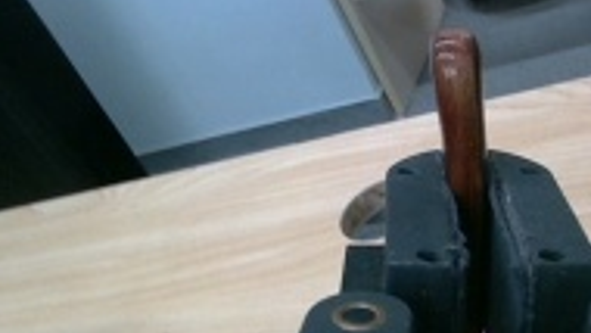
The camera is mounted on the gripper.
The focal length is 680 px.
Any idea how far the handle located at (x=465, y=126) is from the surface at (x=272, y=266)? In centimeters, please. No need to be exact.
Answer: Roughly 28 cm.
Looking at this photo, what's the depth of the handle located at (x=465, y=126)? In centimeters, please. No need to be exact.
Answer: That's 10 cm.
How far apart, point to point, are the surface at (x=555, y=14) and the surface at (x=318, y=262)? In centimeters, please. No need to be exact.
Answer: Straight line: 157 cm.
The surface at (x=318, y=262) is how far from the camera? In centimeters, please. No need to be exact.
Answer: 35 cm.
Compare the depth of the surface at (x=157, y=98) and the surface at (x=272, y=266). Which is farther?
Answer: It would be the surface at (x=157, y=98).
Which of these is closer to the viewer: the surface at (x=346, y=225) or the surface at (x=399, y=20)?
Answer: Should be the surface at (x=346, y=225).
